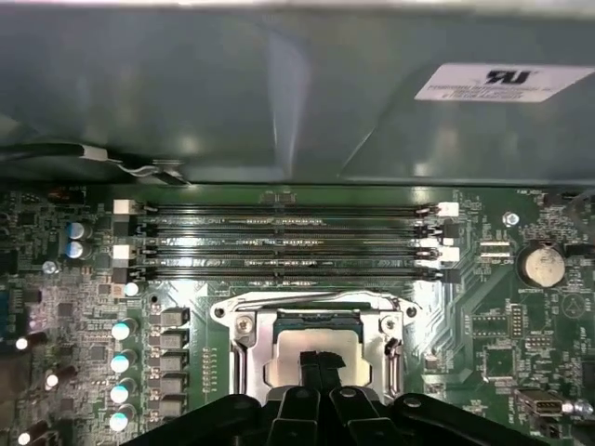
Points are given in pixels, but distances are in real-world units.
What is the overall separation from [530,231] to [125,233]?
0.646ft

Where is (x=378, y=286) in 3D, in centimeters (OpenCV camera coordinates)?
(4.1, 2.9, 18.2)

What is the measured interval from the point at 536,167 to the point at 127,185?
7.36 inches

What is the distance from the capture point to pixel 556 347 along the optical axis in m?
0.185

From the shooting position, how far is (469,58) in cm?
6.6

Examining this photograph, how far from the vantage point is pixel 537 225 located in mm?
188

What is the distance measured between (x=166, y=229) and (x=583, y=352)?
0.715 feet

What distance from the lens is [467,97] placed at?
83mm

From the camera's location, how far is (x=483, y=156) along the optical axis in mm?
137

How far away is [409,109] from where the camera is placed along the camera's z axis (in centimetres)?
9.1

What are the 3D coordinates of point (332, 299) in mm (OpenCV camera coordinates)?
(18, 35, 180)

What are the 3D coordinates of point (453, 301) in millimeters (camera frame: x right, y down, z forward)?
(79, 37, 184)

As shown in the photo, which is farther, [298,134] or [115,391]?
[115,391]

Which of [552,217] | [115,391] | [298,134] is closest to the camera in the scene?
[298,134]

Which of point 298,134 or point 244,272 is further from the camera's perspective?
point 244,272

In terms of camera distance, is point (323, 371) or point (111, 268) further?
point (111, 268)

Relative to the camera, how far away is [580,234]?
0.188 metres

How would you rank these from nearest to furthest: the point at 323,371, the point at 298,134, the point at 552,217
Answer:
the point at 298,134, the point at 323,371, the point at 552,217

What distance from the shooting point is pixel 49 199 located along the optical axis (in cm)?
17.9

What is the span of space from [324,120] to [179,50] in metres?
0.042

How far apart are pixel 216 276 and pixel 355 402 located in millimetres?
94

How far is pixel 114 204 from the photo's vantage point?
0.163 metres

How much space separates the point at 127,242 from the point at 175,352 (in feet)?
0.189
